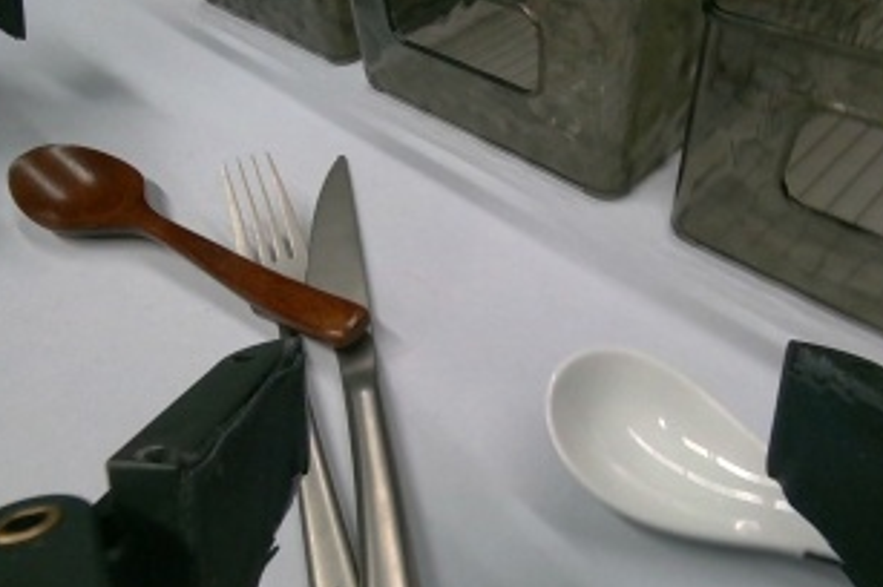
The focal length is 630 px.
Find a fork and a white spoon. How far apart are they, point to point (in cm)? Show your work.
Fork: at (268, 231), depth ≈ 23.4 cm
White spoon: at (654, 447), depth ≈ 15.1 cm
Gap in the image plane ≈ 13.7 cm
Depth gap = 23.4 − 15.1 = 8.3 cm
Distance = √(gap in the image plane² + depth gap²) = √(13.7² + 8.3²) = 16.0 cm
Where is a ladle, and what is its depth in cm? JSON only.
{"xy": [76, 188], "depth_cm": 23.4}
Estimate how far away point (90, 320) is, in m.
0.212
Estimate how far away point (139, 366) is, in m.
0.197
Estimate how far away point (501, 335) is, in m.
0.193
